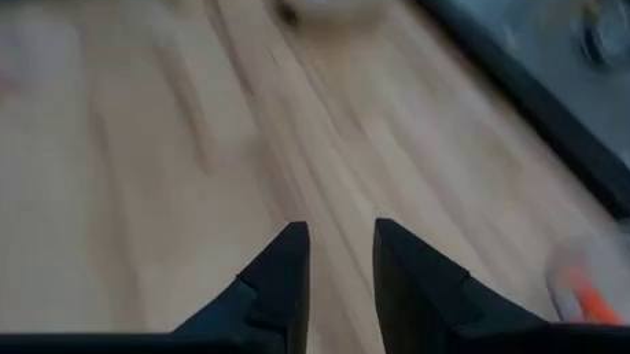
### Can you estimate how far the point at (43, 93) is from the point at (553, 291) in centimetres?
48.9

### How much distance separates the camera from the point at (568, 312) in centimetres?
33.0

### Work out how far the point at (295, 43) is from the camera's viewpoint. Answer in centimetres.
50.1

### How far into the scene is the point at (135, 132), counting from the camera in centimetres?
40.7

